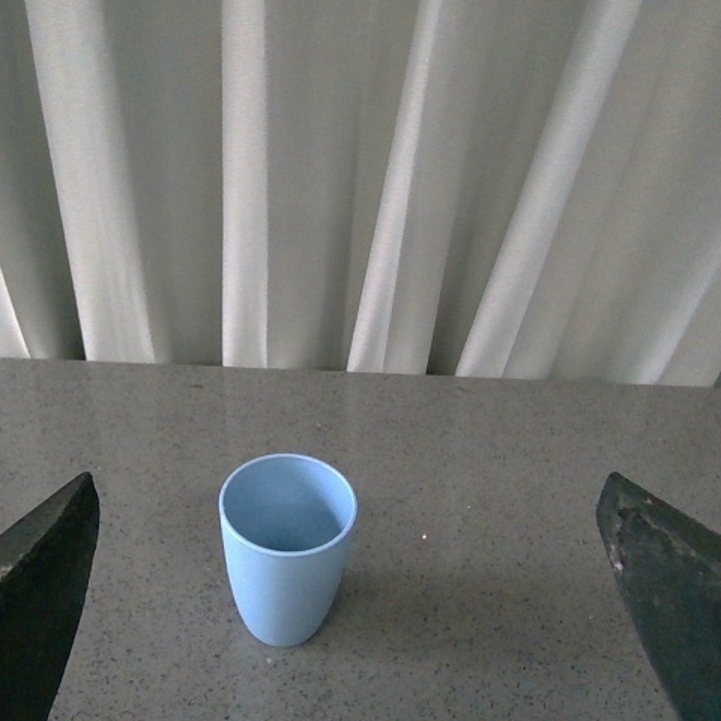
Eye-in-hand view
The blue cup at pixel (289, 506) lies roughly 29 centimeters from the fingertips.
